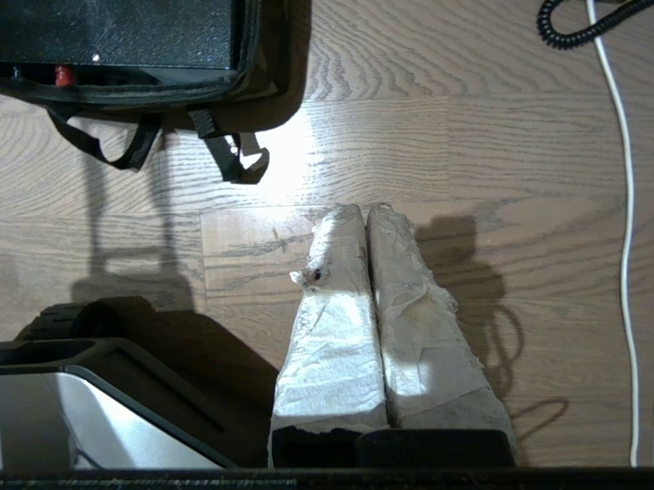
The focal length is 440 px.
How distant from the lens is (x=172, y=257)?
59.7cm

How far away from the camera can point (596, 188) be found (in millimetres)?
567

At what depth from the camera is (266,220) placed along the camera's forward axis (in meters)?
0.589

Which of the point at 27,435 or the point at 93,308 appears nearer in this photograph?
the point at 27,435

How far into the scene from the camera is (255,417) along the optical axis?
0.517 metres

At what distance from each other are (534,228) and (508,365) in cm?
19.3

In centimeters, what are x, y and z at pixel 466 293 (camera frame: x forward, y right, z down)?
(59.4, 18.8, 6.6)

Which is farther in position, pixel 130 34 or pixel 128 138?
pixel 128 138

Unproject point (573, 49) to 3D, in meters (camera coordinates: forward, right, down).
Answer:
(0.543, 0.307, -0.244)

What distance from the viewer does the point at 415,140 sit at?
568 millimetres

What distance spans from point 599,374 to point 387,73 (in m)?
0.502

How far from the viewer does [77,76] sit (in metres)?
0.431

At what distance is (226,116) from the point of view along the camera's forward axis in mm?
569

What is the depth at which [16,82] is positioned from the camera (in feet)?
1.339

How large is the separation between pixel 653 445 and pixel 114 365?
70.5 cm

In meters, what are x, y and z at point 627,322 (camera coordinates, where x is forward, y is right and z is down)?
(0.590, 0.407, 0.105)

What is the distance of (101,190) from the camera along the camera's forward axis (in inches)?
23.05

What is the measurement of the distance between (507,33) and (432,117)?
135mm

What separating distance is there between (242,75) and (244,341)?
36.2 centimetres

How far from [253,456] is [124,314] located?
0.311 metres

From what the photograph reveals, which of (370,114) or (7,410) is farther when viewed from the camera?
(370,114)
